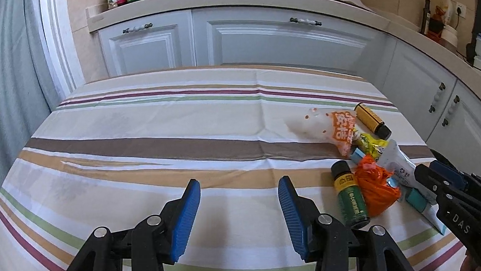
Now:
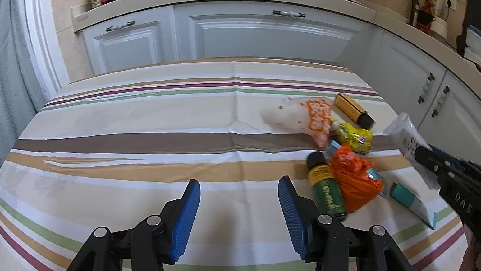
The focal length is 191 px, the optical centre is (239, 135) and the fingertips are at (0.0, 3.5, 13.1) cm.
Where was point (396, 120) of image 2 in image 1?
[410, 131]
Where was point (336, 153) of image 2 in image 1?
[360, 162]
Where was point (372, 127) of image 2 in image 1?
[389, 137]
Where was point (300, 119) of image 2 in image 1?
[325, 129]
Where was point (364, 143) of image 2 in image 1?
[382, 152]
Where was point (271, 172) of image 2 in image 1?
[299, 179]
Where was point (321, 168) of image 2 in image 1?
[347, 176]
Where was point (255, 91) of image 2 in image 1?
[278, 99]
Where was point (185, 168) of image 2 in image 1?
[216, 175]
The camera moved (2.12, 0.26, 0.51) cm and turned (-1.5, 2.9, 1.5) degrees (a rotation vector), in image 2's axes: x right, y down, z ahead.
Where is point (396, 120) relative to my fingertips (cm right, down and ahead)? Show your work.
In image 1: (410, 131)
Lens distortion: too large to triangulate
Depth ≈ 16.2 cm
Right of the camera ≈ 17.9 cm
Down from the camera ≈ -1.7 cm
Offset = (right, down, depth) - fingertips = (17.9, -1.7, 16.2) - (0.0, 3.5, 13.1) = (17.9, -5.2, 3.1) cm
Would closing now pinch that exact spot? no
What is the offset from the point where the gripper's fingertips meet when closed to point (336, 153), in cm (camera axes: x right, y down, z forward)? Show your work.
In image 1: (360, 162)
Lens distortion: too large to triangulate
Depth ≈ 14.8 cm
Right of the camera ≈ 8.3 cm
Down from the camera ≈ 1.5 cm
Offset = (right, down, depth) - fingertips = (8.3, 1.5, 14.8) - (0.0, 3.5, 13.1) = (8.3, -2.0, 1.7) cm
Would closing now pinch that exact spot? no
